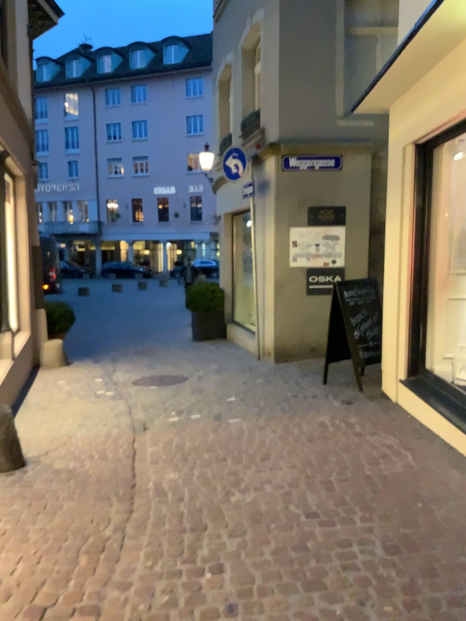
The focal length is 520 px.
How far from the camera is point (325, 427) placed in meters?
4.58

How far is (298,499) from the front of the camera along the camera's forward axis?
123 inches

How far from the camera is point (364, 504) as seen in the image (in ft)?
9.88

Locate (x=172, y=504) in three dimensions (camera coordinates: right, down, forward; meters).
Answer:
(-0.36, 1.21, 3.13)

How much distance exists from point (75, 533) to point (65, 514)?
0.25 m

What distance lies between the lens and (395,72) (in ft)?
14.1

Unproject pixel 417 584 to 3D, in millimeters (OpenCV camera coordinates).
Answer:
(794, 1203, 2229)

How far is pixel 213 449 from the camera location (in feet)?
13.5

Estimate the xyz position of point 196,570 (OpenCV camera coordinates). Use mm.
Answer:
(-164, 1235, 2412)

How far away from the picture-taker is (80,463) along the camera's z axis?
12.5 feet

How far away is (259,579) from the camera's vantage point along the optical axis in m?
2.31

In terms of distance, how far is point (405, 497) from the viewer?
3.09m

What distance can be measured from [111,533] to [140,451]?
1317 millimetres

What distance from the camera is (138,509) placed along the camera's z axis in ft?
10.1

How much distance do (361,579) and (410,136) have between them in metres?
3.64
